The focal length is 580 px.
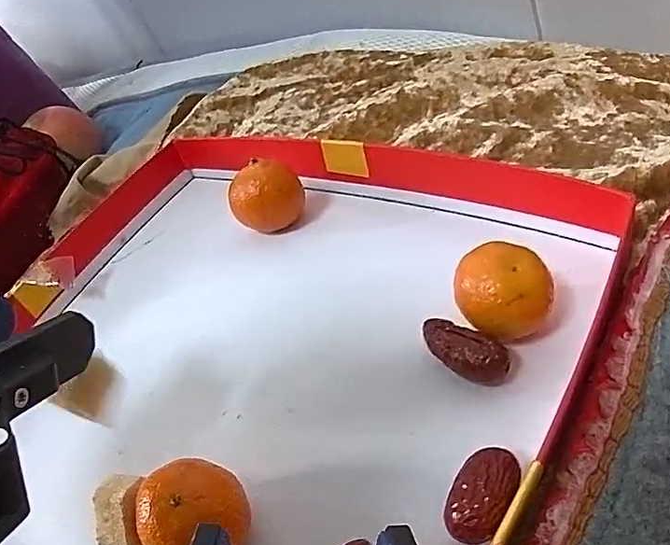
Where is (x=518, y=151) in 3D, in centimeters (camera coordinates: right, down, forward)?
(8.6, -5.9, 25.9)

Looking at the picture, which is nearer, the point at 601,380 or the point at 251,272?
the point at 601,380

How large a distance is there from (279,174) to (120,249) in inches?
4.44

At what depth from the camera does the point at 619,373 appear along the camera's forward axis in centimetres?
16.2

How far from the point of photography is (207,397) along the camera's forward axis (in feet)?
0.705

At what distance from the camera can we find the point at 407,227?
252 mm

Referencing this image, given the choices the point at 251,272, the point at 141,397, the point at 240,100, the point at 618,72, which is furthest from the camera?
the point at 240,100

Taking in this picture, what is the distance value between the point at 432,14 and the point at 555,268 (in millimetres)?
252

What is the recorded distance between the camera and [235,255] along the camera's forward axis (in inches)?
10.83

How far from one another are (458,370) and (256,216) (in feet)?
0.420

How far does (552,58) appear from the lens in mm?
316

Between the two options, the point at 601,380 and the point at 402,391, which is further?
the point at 402,391

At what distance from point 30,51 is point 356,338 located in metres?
0.716

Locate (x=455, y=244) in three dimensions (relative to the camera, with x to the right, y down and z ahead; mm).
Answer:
(50, -12, 235)

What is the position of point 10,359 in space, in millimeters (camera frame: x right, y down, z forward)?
(-81, 19, 126)

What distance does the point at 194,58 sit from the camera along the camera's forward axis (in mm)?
513

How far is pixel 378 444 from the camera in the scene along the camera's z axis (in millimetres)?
179

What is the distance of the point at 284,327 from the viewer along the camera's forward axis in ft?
0.756

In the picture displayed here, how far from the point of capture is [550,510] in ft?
0.464

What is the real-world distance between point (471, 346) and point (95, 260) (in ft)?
0.724

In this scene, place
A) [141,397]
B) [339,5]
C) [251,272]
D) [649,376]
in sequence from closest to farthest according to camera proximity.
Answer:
[649,376]
[141,397]
[251,272]
[339,5]

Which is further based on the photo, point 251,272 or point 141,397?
point 251,272

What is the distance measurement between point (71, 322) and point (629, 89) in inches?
11.02
